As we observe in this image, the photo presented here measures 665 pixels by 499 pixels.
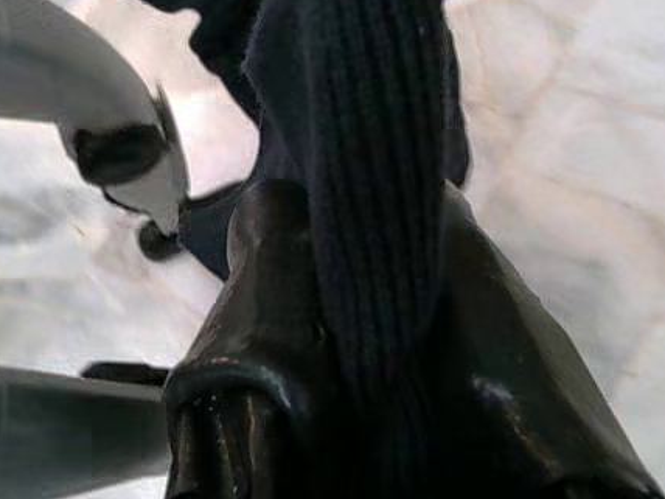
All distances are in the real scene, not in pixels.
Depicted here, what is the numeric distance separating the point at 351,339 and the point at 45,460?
0.355 m

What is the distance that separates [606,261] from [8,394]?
72.9cm

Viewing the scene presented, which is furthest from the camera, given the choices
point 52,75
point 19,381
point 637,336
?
point 637,336

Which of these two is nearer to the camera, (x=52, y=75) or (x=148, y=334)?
(x=52, y=75)

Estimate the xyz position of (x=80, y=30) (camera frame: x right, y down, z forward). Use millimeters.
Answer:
(-190, -164, 447)

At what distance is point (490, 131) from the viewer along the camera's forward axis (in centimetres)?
89.8

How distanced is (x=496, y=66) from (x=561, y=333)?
3.021 ft

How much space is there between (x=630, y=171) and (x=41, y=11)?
758 mm

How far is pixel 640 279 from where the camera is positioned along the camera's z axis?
0.829 m

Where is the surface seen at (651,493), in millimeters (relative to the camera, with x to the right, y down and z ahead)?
(35, 27, 75)

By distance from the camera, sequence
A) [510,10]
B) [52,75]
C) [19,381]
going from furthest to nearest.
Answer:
[510,10], [52,75], [19,381]

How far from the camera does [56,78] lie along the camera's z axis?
0.429 meters

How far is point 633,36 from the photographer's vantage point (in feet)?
3.003

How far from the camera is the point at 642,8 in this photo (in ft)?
3.033

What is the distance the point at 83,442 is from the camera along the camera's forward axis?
381mm

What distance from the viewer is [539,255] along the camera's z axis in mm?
848

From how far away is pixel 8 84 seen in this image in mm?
404

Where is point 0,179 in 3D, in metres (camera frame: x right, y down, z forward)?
(-0.523, -0.110, 0.950)

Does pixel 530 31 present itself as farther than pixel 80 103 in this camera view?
Yes

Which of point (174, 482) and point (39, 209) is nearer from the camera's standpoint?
point (174, 482)

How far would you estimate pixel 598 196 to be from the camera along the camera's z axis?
2.828ft

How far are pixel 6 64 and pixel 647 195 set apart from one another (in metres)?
0.786

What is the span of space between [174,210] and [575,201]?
528mm
